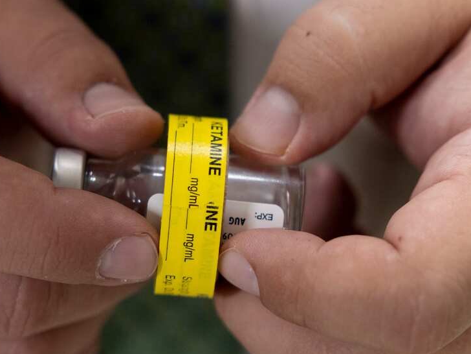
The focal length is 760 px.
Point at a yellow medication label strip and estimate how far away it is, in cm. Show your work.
Pixel: (191, 206)
Edge pixels: (185, 295), (200, 118)
Apparent size = sqrt((200 - 185)**2 + (295 - 118)**2) = 178 px
Real size ~ 3.8 cm
Distance from the camera = focal length * real size / apparent size = 760 * 3.8 / 178 = 16.2 cm
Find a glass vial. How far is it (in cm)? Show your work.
Pixel: (147, 188)
Edge pixels: (52, 168), (303, 203)
Apparent size = sqrt((303 - 52)**2 + (203 - 168)**2) = 253 px
Real size ~ 5.9 cm
Distance from the camera = focal length * real size / apparent size = 760 * 5.9 / 253 = 17.7 cm
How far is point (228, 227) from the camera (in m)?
0.17
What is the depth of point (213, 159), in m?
0.16
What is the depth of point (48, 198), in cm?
15.0
